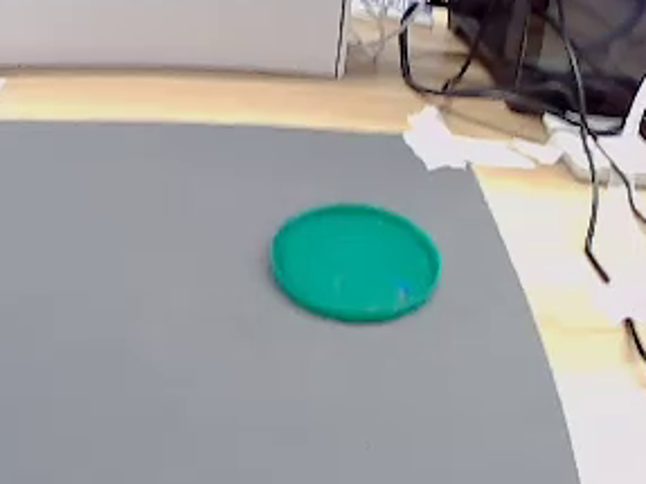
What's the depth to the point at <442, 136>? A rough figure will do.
I'd say 0.45 metres.
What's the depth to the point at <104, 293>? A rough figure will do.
I'd say 0.29 metres.
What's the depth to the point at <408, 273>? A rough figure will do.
I'd say 0.32 metres.
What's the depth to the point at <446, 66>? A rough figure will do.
I'd say 0.56 metres.
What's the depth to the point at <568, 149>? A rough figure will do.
I'd say 0.44 metres.
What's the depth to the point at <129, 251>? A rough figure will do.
I'd say 0.31 metres.
